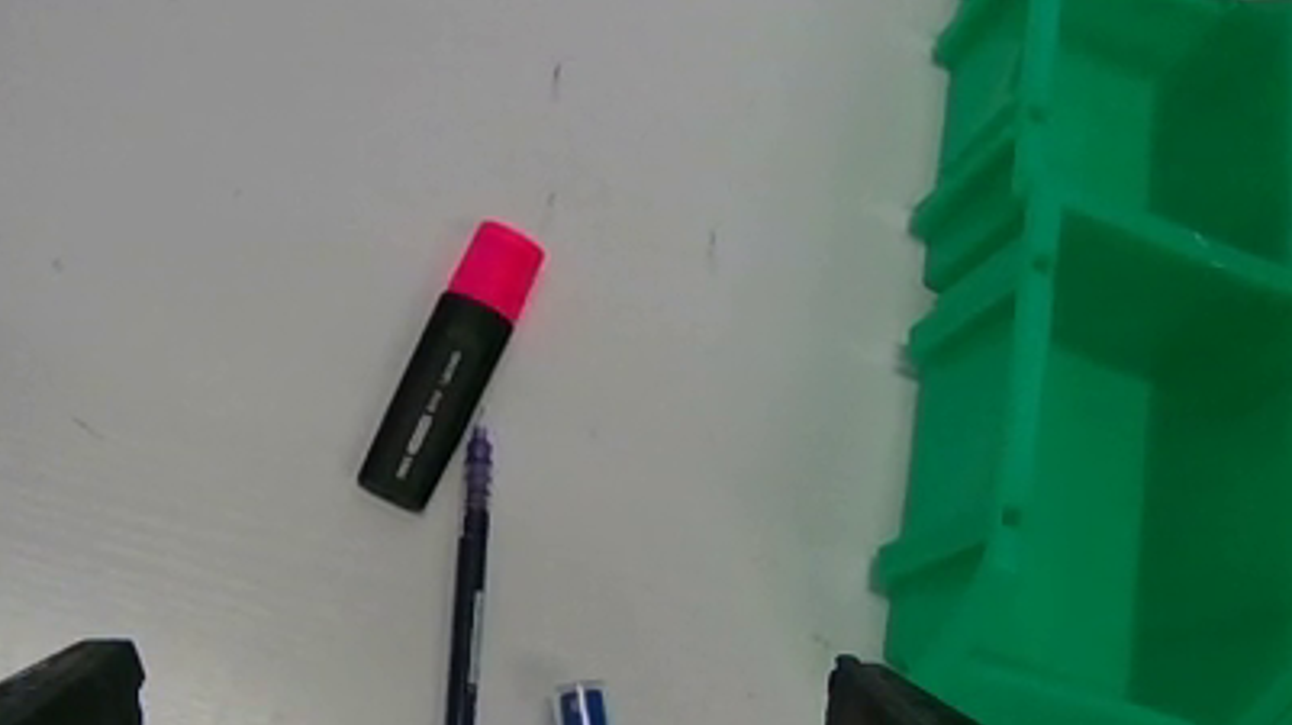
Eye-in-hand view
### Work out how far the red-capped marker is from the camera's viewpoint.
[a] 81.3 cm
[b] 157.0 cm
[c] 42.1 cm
[c] 42.1 cm

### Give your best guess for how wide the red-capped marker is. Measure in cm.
2.5 cm

